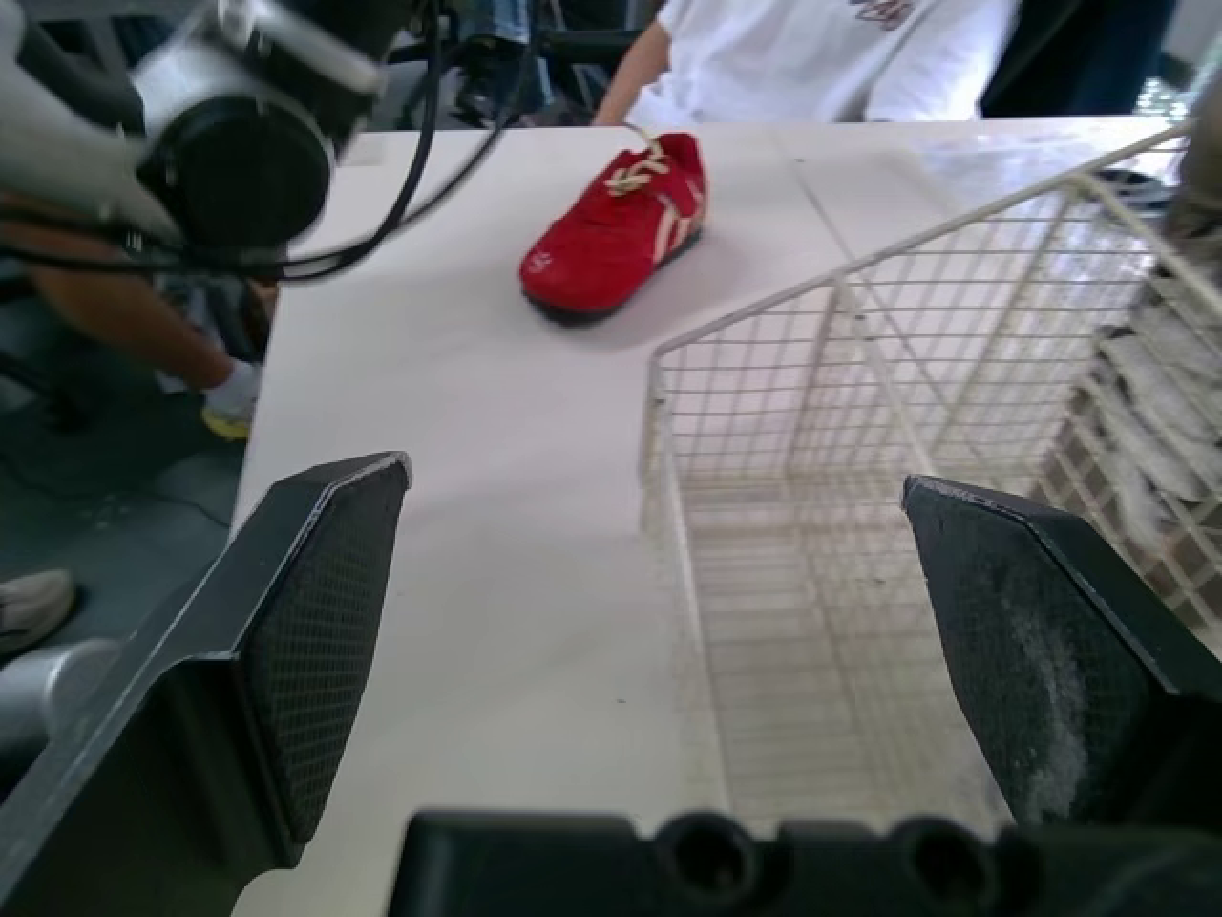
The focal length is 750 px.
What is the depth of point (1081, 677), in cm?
6.5
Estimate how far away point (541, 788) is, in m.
0.27
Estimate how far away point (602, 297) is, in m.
0.44
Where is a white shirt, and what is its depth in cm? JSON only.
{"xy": [821, 58], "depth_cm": 85.8}
